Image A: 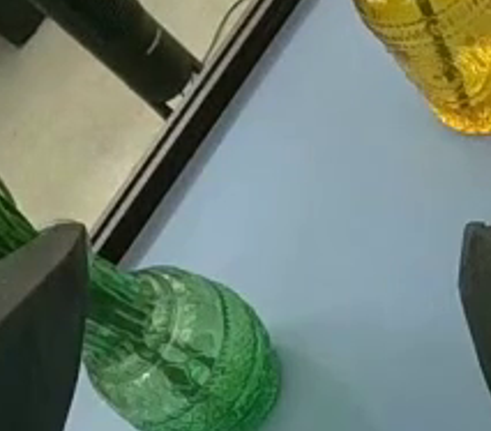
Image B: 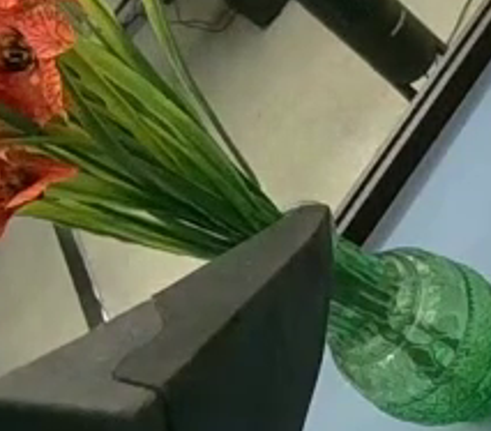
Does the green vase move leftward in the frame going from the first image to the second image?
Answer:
No
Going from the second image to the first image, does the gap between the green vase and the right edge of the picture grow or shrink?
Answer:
Grow
